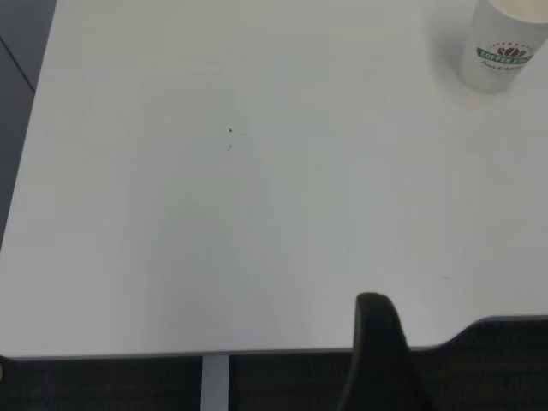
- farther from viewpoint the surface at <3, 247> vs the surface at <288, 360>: the surface at <288, 360>
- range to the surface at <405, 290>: 49.2 centimeters
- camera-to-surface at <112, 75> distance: 61.1 centimeters
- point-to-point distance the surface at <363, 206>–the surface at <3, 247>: 35.6 centimeters
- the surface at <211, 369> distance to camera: 126.3 centimeters
